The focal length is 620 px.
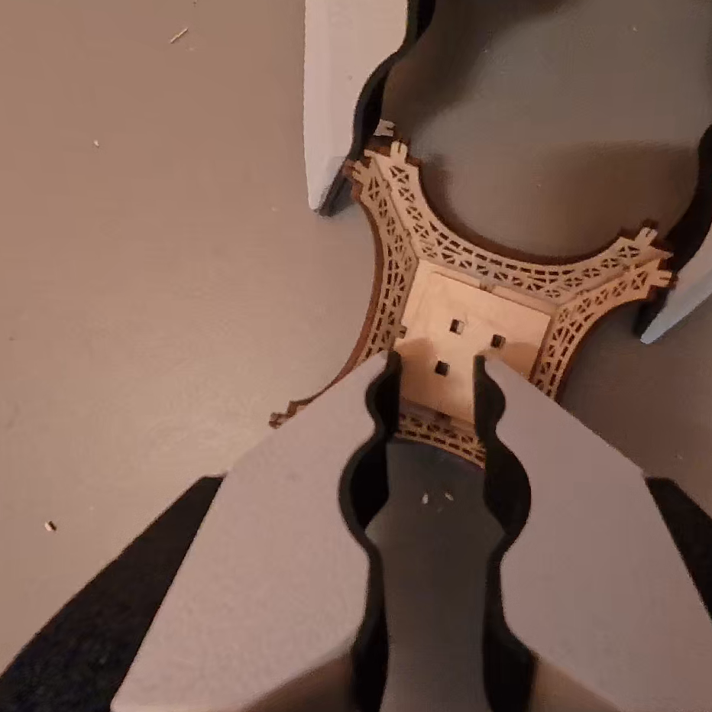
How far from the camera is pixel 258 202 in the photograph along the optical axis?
16.4 cm

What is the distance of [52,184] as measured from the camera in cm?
16.9

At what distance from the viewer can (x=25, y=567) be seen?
0.562ft

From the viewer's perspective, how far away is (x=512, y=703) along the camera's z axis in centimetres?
6.8

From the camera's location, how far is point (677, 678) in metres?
0.059
